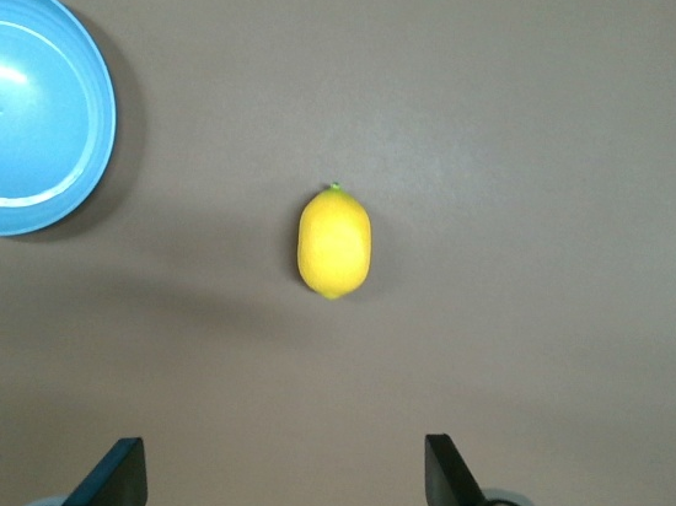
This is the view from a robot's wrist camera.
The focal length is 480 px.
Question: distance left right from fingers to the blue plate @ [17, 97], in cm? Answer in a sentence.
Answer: Laterally, the blue plate lies away from the gripper tips by 22.9 centimetres left.

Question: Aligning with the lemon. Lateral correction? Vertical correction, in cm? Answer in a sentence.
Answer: The gripper is lined up with the lemon once it moves 2.6 centimetres right and 6.5 centimetres up.

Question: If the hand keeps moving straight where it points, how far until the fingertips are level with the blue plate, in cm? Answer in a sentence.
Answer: The forward distance from the fingertips along the gripper's axis to the blue plate is 24.0 centimetres.

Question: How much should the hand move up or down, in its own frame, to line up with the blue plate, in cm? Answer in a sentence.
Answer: Measured in the wrist cam image, the blue plate's vertical distance from the end effector's aim line is 17.2 centimetres up.

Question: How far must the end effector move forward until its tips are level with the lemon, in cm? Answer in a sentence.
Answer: Depth-wise, along the approach, the lemon lies in front of the fingers by 20.6 centimetres.

